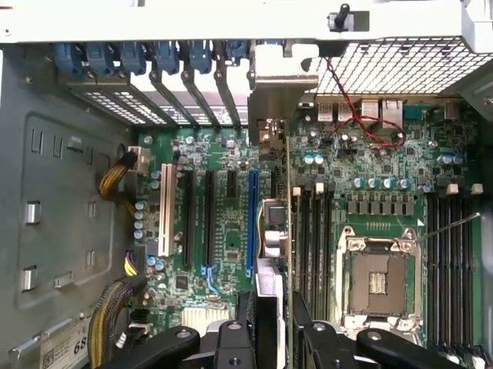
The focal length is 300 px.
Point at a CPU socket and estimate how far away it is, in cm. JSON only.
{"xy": [381, 280], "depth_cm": 27.6}
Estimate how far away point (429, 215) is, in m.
0.273
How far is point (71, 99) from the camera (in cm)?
20.9
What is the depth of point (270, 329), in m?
0.125
